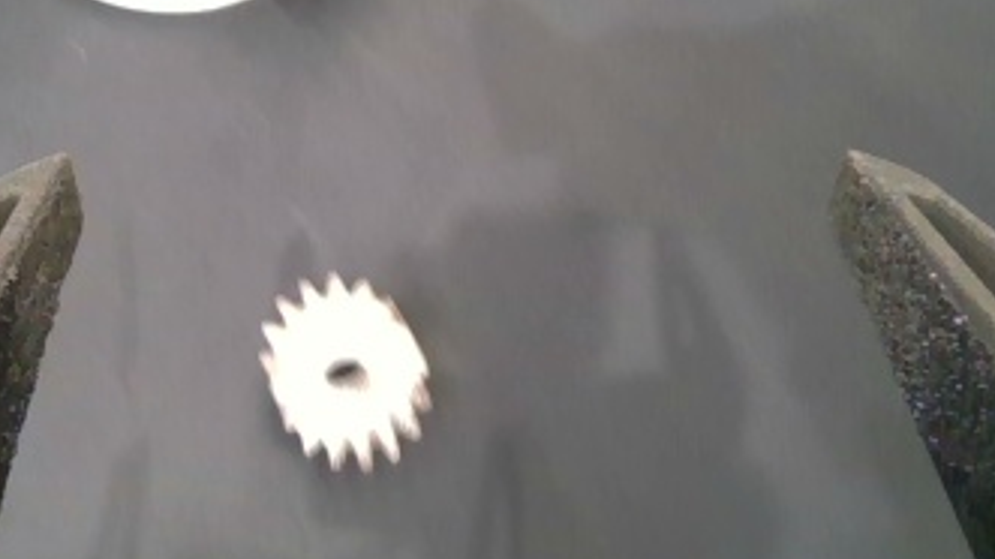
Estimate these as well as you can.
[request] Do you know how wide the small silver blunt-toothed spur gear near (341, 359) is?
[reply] 4.0 centimetres
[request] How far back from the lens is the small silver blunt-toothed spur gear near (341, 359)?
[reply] 25.2 centimetres
